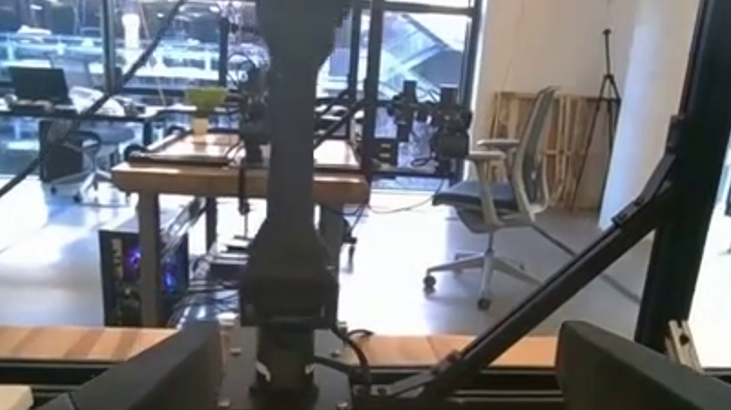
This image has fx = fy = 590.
How far does the camera sit from the spot at [199, 39]? Report lengths in m. 3.86 m
farther from camera: the spot at [321, 266] or the spot at [64, 22]? the spot at [64, 22]
please estimate depth for the spot at [133, 28]
Report lengths in m. 4.04 m
How far away does the spot at [296, 59] sit from the point where this was shot? Report lengths in m. 0.53 m
Camera-to-spot at [93, 203] range? Report lengths in m. 4.35 m
What depth would a depth sensor at the camera report for the spot at [429, 22]? Report lengths in m. 4.20 m
